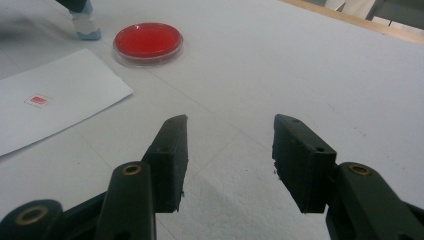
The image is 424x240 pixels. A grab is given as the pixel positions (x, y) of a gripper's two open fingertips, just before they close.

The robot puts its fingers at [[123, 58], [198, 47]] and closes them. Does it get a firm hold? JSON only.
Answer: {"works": false, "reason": "finger_hits_object"}

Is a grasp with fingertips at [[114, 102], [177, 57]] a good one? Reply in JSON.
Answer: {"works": false, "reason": "finger_hits_object"}

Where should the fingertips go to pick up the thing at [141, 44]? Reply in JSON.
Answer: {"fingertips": [[110, 50], [187, 42]]}

